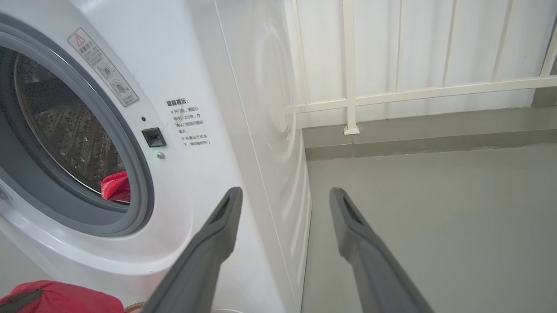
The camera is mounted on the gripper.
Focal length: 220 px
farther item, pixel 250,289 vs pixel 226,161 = Pixel 250,289
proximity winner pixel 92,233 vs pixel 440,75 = Pixel 92,233
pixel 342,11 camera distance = 864 mm
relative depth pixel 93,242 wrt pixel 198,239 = 315 mm
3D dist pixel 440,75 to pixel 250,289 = 1101 mm
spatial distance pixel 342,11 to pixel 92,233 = 1053 mm
